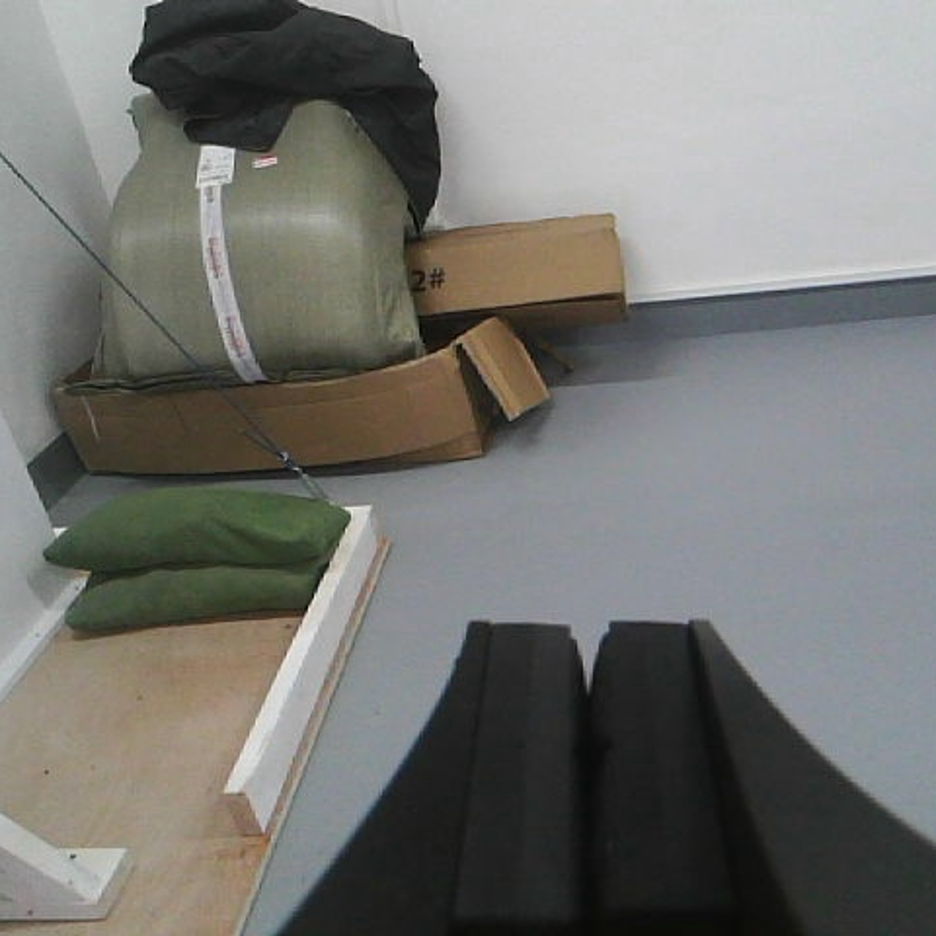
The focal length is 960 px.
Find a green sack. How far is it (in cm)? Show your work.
Position in the image: (166, 525)
Edge pixels: (64, 533), (348, 520)
Apparent size = √((348 − 64)² + (533 − 520)²) = 284 px
True size ≈ 45.8 cm
Distance = focal length × true size ÷ apparent size = 960 × 45.8 ÷ 284 = 154.8 cm
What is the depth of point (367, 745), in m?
1.36
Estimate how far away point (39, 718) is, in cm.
147.6
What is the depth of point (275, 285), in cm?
187.0
